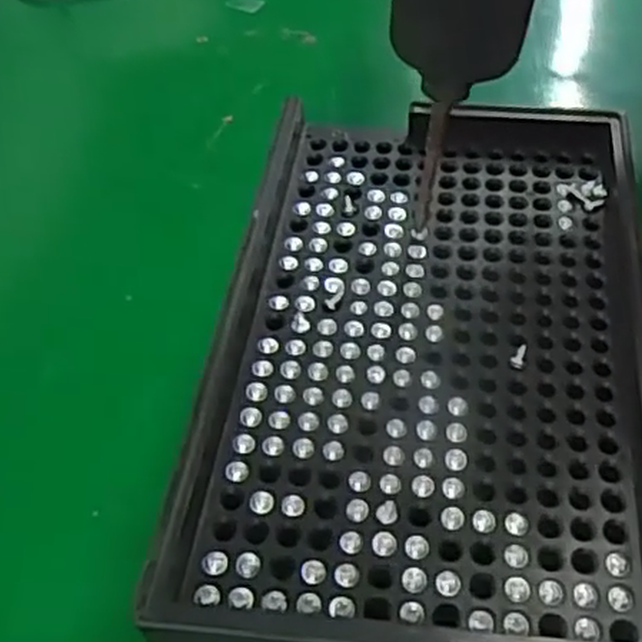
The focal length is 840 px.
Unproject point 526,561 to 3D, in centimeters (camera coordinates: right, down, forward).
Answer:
(3.7, 4.3, 15.2)

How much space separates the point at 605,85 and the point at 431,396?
0.461 feet

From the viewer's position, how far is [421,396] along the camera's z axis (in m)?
0.175

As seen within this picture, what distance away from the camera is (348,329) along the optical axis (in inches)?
7.36

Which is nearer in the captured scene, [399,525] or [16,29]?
[399,525]

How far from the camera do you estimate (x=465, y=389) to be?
17.5 centimetres

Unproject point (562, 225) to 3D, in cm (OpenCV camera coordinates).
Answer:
(5.9, -2.3, 19.9)

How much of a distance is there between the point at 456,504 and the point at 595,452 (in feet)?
0.098

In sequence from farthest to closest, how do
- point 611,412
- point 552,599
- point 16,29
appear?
point 16,29 > point 611,412 > point 552,599

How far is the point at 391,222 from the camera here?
0.206 m

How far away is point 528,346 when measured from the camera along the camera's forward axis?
0.180 meters

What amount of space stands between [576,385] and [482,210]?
0.053 meters

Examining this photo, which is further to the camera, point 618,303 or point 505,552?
point 618,303

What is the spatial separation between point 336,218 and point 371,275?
21 mm

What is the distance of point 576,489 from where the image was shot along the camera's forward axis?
160mm

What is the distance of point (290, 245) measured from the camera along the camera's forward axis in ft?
0.671

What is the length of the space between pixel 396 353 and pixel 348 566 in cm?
4.7

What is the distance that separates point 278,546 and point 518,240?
90mm

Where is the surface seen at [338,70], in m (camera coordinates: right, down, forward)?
(0.005, -0.082, 0.269)

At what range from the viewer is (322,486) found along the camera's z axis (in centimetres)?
16.5

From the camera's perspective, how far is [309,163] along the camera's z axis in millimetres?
221

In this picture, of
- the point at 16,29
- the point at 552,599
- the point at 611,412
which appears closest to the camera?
the point at 552,599

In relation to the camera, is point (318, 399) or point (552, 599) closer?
point (552, 599)
